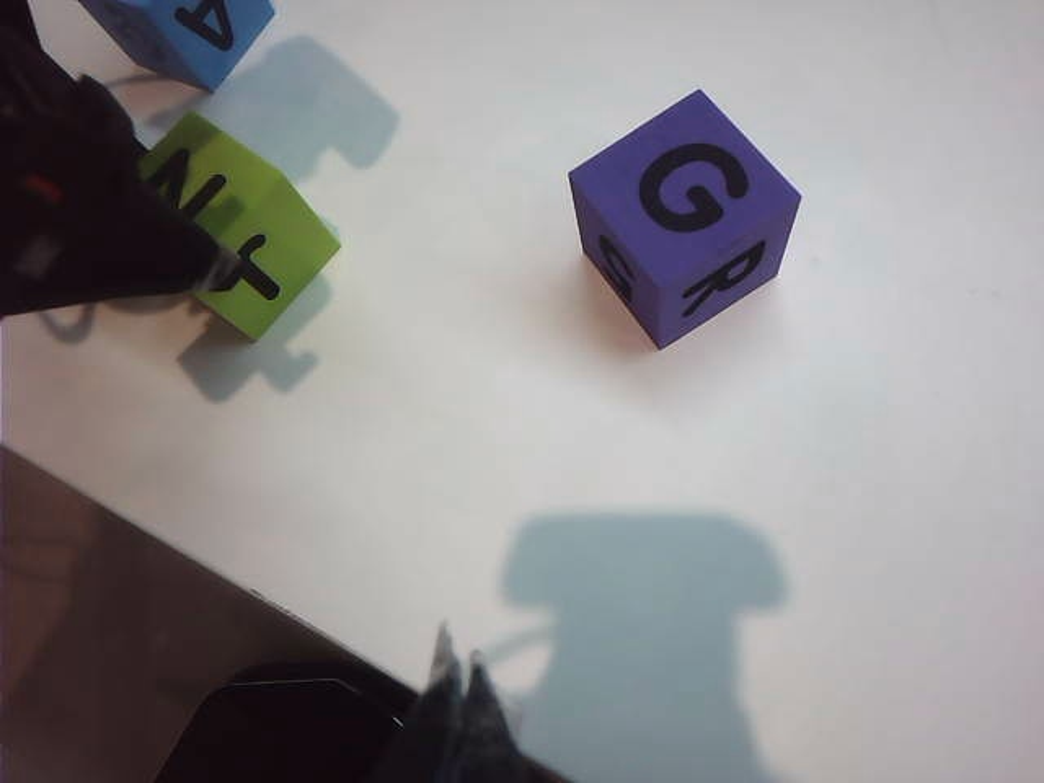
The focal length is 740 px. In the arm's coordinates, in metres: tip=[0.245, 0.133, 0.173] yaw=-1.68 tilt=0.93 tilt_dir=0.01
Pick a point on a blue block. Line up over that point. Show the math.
Blue block: at (190, 41)
Where the gripper would land: (578, 680)
Offset right in the picture ≈ -0.160 m
Offset up in the picture ≈ 0.244 m
Picture right, in the arm's axes = (cos(yaw), sin(yaw)) = (cos(-1.68), sin(-1.68)) = (-0.109, -0.994)
Picture up, in the arm's axes = (-sin(yaw), cos(yaw)) = (0.994, -0.109)
Move = offset right * picture right + offset up * picture up = -0.160 * (-0.109, -0.994) + 0.244 * (0.994, -0.109) = (0.260, 0.132) m
Target = tip + move = (0.245, 0.133) + (0.260, 0.132) = (0.505, 0.265) m
Distance to move = sqrt(0.260^2 + 0.132^2) = 0.292 m
Lined up already (within 0.02 m)? 0.292 >= 0.02, so no
